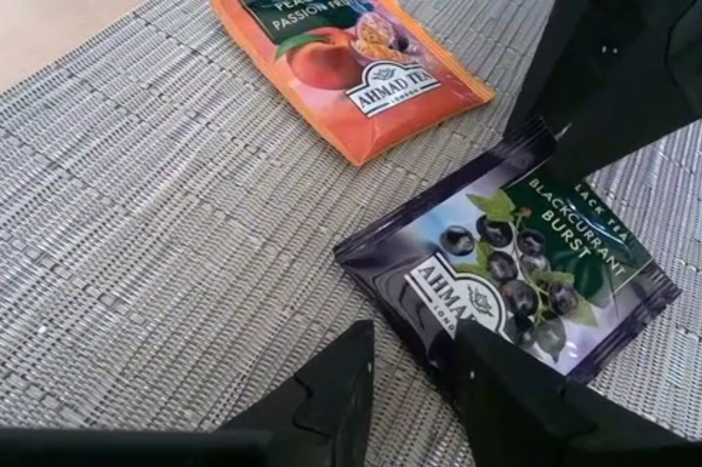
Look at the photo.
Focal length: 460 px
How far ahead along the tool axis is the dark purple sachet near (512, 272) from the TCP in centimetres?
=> 2.4
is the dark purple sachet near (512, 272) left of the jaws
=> no
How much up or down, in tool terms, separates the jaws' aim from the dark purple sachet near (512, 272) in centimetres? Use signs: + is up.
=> +0.8
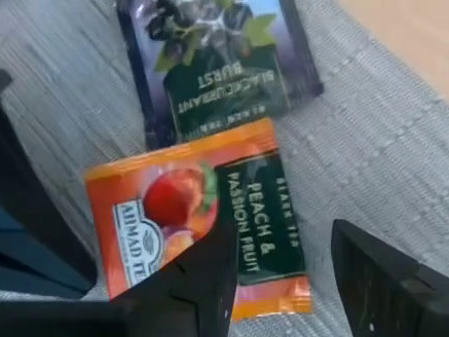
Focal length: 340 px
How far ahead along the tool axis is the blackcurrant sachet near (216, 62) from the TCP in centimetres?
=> 3.2
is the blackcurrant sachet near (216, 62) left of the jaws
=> yes
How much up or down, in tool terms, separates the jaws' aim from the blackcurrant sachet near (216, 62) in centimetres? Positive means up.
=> +5.5
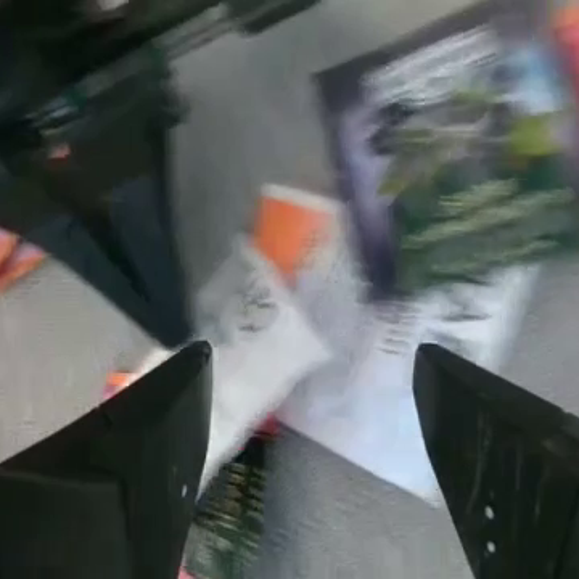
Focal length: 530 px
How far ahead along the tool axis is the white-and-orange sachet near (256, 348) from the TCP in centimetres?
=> 4.0
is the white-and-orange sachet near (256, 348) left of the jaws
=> yes
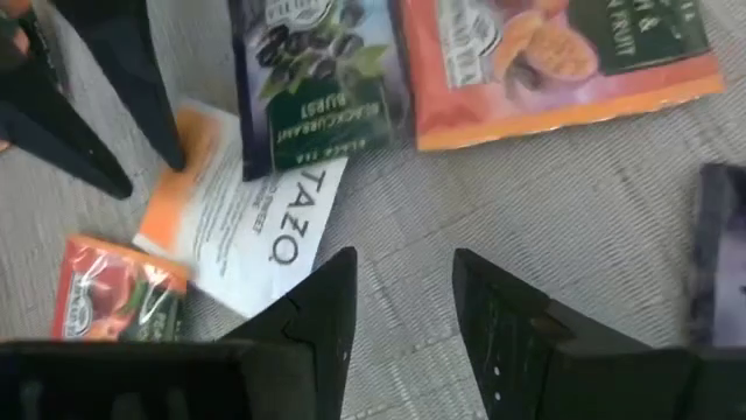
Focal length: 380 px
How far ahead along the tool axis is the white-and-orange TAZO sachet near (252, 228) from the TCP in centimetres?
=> 2.5
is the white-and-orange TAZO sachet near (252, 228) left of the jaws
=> yes
